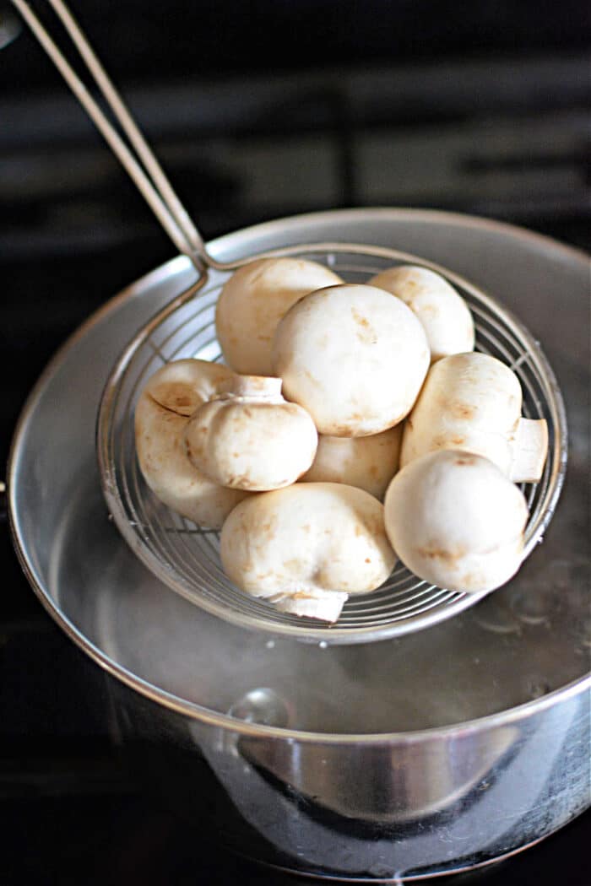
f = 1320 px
- the mushroom at 306,547 width, estimated: 0.047m
- the pile of mushrooms at 344,440 width, estimated: 0.114m
- width (the spider strainer at 200,545): 0.130m
- line length the pile of mushrooms at 344,440 to the mushroom at 306,547: 0.045m
- the spider strainer at 200,545 depth estimate: 0.449m
